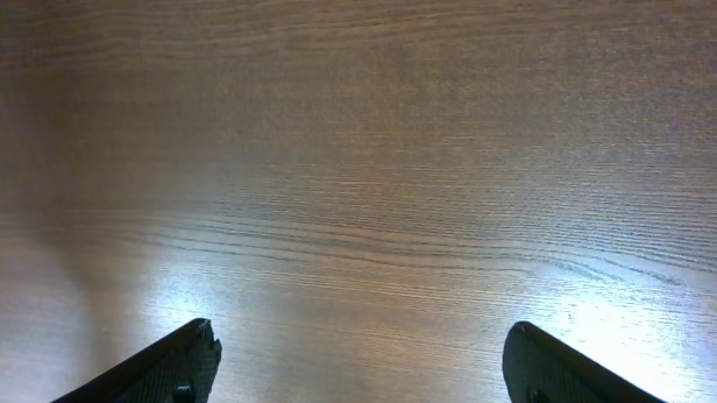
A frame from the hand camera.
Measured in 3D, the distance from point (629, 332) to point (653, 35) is 209 mm.
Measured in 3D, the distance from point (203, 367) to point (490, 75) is 243 mm.
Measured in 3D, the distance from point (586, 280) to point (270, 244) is 254 mm.
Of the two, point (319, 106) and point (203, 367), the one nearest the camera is point (203, 367).
